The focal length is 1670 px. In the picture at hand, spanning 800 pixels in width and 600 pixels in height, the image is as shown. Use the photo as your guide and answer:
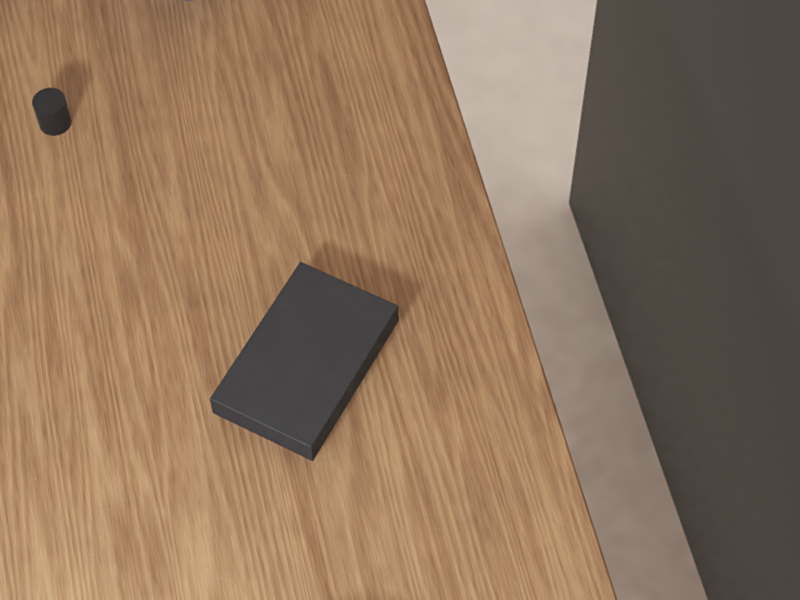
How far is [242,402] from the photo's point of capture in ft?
4.198

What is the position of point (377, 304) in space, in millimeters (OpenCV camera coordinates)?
(-18, 4, 1324)

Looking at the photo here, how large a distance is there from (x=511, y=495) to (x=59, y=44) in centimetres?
59.0

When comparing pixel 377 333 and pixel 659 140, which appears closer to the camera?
pixel 377 333

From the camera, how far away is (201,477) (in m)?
1.275

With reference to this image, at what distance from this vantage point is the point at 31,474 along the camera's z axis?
127.8 cm

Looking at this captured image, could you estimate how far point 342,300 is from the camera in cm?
132.6

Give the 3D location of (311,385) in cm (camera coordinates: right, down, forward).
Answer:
(-6.8, 6.6, 128.7)

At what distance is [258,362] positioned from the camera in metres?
1.297

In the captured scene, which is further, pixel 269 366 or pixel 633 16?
pixel 633 16

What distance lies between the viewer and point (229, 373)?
1293 mm

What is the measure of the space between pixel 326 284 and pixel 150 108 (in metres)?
0.255

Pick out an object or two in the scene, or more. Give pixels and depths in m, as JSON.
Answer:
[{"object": "box", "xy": [305, 360], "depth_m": 1.298}]

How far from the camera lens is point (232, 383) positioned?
4.226ft

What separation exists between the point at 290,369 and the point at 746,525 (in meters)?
0.823

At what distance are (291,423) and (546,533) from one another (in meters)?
0.210

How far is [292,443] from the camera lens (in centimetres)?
127.2

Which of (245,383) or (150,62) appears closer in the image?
(245,383)
